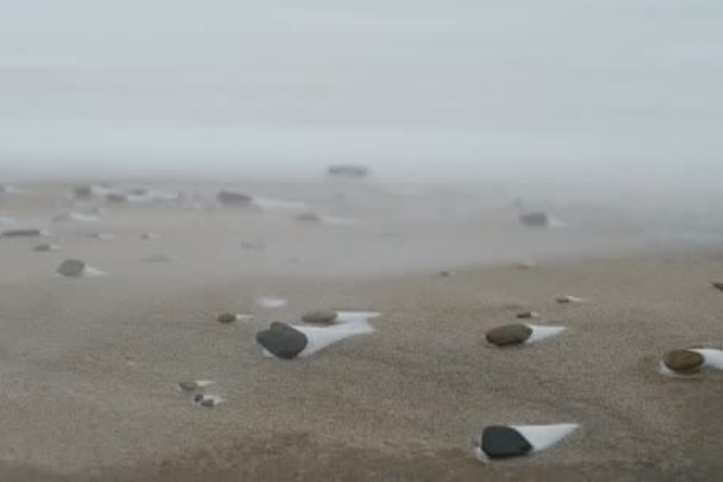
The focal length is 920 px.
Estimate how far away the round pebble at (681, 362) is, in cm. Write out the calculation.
Edges: (662, 361), (704, 361)
Physical size ≈ 9.2 cm
Size in pixels = 704 - 662 = 42 px
Depth = focal length * physical size / size in pixels = 920 * 9.2 / 42 = 201.5 cm
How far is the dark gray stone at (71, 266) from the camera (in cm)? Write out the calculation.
Edges: (56, 268), (86, 268)
Physical size ≈ 10.0 cm
Size in pixels = 86 - 56 = 30 px
Depth = focal length * physical size / size in pixels = 920 * 10.0 / 30 = 306.7 cm
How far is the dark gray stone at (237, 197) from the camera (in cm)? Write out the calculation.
Edges: (216, 196), (253, 201)
Physical size ≈ 22.1 cm
Size in pixels = sqrt((253 - 216)^2 + (201 - 196)^2) = 37 px
Depth = focal length * physical size / size in pixels = 920 * 22.1 / 37 = 549.5 cm
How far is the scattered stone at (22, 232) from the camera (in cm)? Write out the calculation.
Edges: (2, 233), (42, 232)
Physical size ≈ 17.8 cm
Size in pixels = sqrt((42 - 2)^2 + (233 - 232)^2) = 40 px
Depth = focal length * physical size / size in pixels = 920 * 17.8 / 40 = 409.4 cm
